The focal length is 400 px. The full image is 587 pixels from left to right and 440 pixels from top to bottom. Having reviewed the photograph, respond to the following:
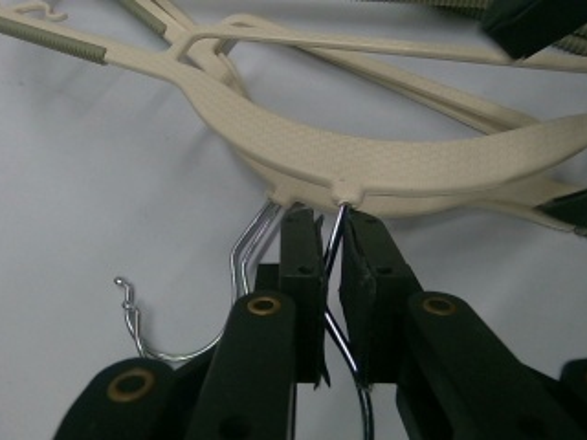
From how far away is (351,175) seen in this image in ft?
0.29

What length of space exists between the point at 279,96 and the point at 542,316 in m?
0.14

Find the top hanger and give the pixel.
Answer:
(411, 164)

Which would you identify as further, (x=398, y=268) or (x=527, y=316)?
(x=527, y=316)

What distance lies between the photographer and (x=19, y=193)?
7.41 inches

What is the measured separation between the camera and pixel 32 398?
15.3 centimetres

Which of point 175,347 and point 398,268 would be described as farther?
point 175,347

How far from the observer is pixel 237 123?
10.1cm

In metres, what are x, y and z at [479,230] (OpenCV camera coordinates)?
(0.069, 0.004, 0.148)

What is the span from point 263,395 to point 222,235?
4.53 inches

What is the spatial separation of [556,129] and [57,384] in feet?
0.61

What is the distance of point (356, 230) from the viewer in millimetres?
89

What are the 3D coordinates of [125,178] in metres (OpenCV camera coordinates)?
(-0.077, -0.019, 0.181)

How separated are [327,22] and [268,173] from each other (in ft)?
0.28

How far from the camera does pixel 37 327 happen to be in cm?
16.3

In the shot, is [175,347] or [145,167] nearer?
[175,347]

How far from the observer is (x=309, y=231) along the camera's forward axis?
0.09 metres

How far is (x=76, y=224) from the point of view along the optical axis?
17.7 centimetres
